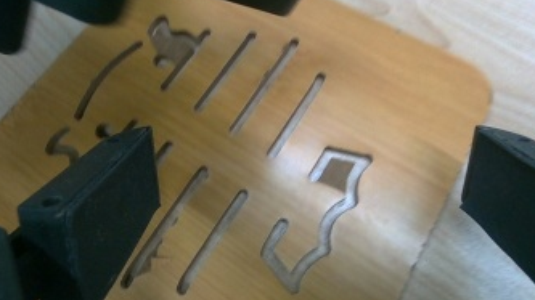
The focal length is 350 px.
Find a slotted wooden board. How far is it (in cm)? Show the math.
Pixel: (397, 108)
Opposite edges: (44, 76), (421, 246)
Size in the image = √((421 - 44)² + (246 - 76)²) = 414 px
Physical size ≈ 14.1 cm
Distance from the camera = focal length · physical size / size in the image = 350 · 14.1 / 414 = 11.9 cm
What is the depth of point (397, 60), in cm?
12.2
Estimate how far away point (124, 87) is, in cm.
12.3
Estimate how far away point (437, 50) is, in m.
0.12
